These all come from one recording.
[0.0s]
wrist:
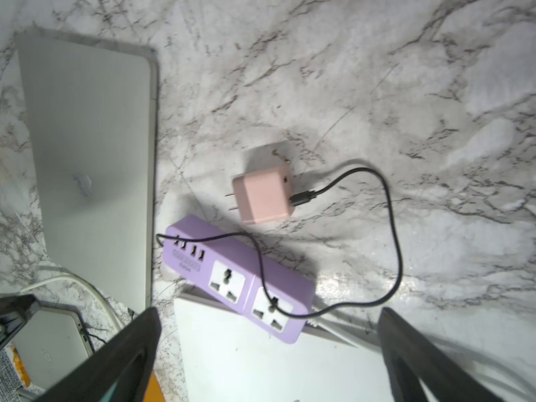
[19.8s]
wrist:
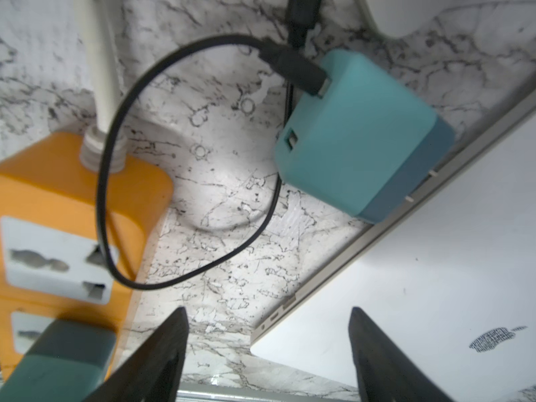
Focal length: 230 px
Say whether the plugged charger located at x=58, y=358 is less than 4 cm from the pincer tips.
no

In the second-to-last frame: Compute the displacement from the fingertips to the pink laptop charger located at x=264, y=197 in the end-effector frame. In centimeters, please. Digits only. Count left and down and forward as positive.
(0.6, -0.3, 10.4)

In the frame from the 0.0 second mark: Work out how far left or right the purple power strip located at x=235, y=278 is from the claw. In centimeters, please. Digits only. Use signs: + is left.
3.5

